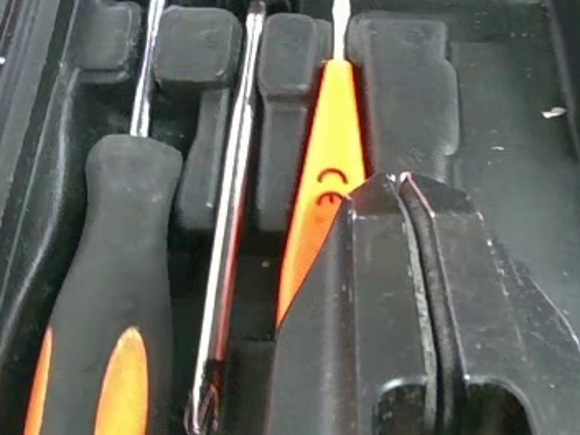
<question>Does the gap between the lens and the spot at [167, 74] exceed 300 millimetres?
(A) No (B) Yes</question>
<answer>A</answer>
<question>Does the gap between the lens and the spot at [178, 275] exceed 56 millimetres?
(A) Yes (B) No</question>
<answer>A</answer>
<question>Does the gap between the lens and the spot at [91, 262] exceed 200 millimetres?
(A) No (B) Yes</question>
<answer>A</answer>
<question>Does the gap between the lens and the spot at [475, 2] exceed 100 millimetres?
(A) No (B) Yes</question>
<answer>B</answer>
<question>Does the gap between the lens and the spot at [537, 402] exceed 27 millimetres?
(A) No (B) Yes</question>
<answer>B</answer>
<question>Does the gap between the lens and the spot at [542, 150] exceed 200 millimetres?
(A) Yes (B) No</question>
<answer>B</answer>
